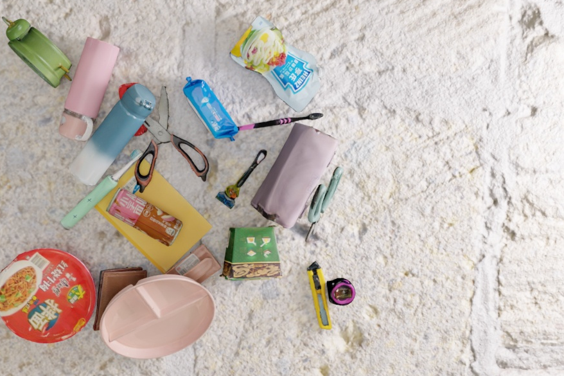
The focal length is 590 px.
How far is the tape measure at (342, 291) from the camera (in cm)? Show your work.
Edge pixels: (327, 291), (355, 291)
True size across the view: about 5.9 cm
Size in the image = 355 - 327 = 28 px
Distance from the camera = focal length * true size / size in the image = 590 * 5.9 / 28 = 124.3 cm
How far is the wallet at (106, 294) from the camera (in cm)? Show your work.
Edge pixels: (146, 270), (93, 329)
True size across the view: about 16.1 cm
Size in the image = sqrt((146 - 93)^2 + (329 - 270)^2) = 79 px
Distance from the camera = focal length * true size / size in the image = 590 * 16.1 / 79 = 120.2 cm
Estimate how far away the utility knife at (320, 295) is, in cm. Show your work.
Edge pixels: (313, 262), (328, 329)
True size across the view: about 14.6 cm
Size in the image = sqrt((328 - 313)^2 + (329 - 262)^2) = 69 px
Distance from the camera = focal length * true size / size in the image = 590 * 14.6 / 69 = 124.8 cm
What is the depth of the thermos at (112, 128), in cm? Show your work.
Edge pixels: (148, 89), (78, 179)
True size across the view: about 22.0 cm
Size in the image = sqrt((148 - 78)^2 + (179 - 89)^2) = 114 px
Distance from the camera = focal length * true size / size in the image = 590 * 22.0 / 114 = 113.9 cm
